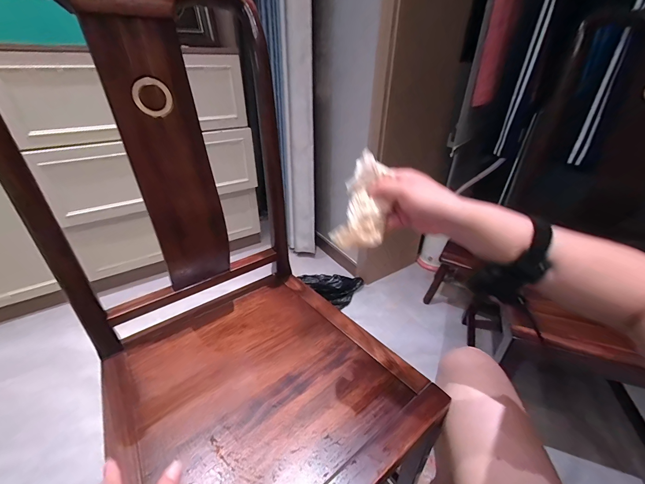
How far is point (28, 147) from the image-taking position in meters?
1.02

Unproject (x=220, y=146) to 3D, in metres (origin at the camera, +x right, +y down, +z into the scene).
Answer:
(-0.488, -0.458, 1.402)

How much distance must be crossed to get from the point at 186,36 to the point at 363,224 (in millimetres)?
1457

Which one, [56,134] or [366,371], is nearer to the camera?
[366,371]

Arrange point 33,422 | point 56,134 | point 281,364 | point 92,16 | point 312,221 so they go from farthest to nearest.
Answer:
point 312,221, point 56,134, point 33,422, point 281,364, point 92,16

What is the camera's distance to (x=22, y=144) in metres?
1.00

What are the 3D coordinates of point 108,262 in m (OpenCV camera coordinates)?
(-0.921, 0.090, 1.262)

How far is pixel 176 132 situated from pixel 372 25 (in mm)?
922

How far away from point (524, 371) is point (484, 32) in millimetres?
1271

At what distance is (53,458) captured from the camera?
0.81m

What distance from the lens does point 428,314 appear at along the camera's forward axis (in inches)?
50.07

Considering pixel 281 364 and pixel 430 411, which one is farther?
pixel 281 364

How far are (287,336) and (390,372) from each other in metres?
0.21

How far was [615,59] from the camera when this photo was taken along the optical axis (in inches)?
35.71

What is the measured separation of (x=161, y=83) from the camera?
0.46m

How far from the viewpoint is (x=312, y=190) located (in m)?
1.44

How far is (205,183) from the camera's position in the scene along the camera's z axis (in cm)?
52.8

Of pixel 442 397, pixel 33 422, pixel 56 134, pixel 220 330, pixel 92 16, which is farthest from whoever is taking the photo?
pixel 56 134

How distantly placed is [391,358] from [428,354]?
721 millimetres

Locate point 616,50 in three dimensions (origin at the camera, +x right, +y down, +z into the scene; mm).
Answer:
(893, -580, 890)

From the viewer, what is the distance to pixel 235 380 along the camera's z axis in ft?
1.70

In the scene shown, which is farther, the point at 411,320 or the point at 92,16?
the point at 411,320

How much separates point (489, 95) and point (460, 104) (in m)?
0.18
